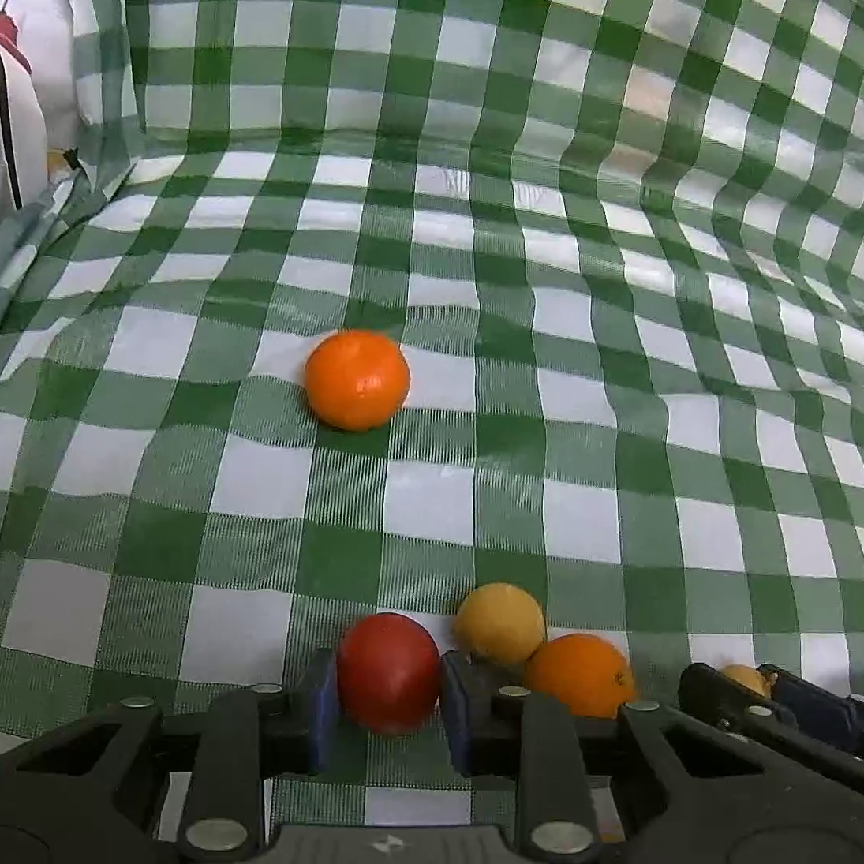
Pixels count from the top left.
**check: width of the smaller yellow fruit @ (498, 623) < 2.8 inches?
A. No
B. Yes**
B.

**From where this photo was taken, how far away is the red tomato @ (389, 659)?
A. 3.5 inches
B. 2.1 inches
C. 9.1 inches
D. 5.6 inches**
D.

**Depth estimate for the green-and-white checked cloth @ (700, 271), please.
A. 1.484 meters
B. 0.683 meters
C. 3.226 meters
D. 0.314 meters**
D.

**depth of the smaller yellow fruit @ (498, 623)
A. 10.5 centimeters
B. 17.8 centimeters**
B.

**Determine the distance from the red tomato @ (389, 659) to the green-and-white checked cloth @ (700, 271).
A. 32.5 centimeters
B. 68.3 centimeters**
A.

